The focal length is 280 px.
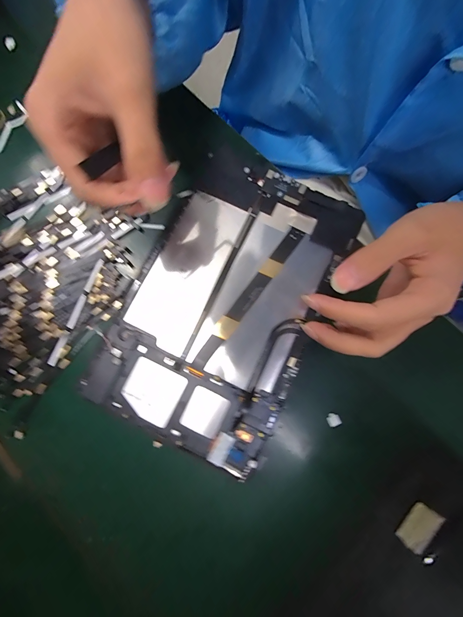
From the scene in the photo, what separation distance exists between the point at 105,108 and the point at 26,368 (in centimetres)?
22.1

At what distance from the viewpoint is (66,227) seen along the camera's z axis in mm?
265

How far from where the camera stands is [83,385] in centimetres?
21.8

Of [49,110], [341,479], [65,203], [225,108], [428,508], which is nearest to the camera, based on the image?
[49,110]

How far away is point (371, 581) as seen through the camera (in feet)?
0.523

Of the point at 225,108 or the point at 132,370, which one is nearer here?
the point at 132,370

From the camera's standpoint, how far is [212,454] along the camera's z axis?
0.207 meters

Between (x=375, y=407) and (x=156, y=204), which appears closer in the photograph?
(x=156, y=204)

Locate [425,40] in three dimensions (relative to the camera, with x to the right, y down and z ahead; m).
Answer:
(0.138, -0.190, 0.197)

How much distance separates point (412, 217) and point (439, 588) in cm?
19.7

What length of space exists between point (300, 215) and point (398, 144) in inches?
5.22

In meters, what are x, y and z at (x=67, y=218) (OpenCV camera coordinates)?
(-0.161, -0.088, 0.271)

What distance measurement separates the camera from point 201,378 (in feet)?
0.710

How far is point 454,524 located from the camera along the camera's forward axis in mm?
152

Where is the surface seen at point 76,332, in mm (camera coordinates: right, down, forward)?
(-140, 22, 250)

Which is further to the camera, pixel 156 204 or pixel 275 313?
pixel 275 313

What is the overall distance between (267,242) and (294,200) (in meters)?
0.044

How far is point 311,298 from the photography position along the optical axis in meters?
0.169

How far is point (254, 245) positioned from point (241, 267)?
2.2 cm

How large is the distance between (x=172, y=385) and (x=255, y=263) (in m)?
0.120

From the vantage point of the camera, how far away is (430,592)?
0.449 feet

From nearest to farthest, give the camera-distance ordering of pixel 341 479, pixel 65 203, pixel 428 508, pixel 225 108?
pixel 428 508 → pixel 341 479 → pixel 65 203 → pixel 225 108

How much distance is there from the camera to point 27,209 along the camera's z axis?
271mm
